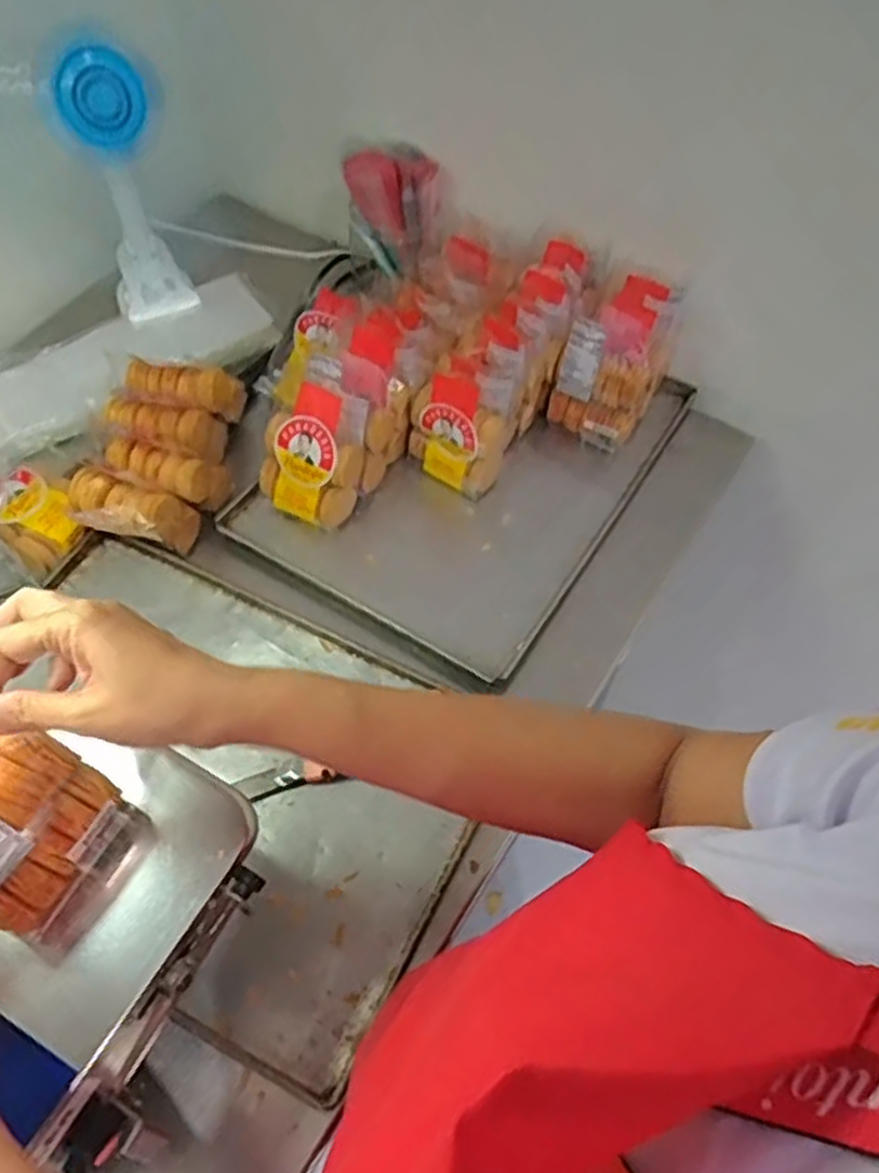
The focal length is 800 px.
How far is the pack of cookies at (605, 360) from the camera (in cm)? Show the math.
Edges: (646, 274), (584, 442)
Physical size: about 17.4 cm
Size in the image = sqrt((646 - 584)^2 + (442 - 274)^2) = 179 px
Distance = focal length * physical size / size in the image = 800 * 17.4 / 179 = 77.8 cm
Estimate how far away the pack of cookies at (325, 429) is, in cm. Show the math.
Edges: (379, 366), (279, 512)
Physical size: about 16.5 cm
Size in the image = sqrt((379 - 279)^2 + (512 - 366)^2) = 177 px
Distance = focal length * physical size / size in the image = 800 * 16.5 / 177 = 74.6 cm
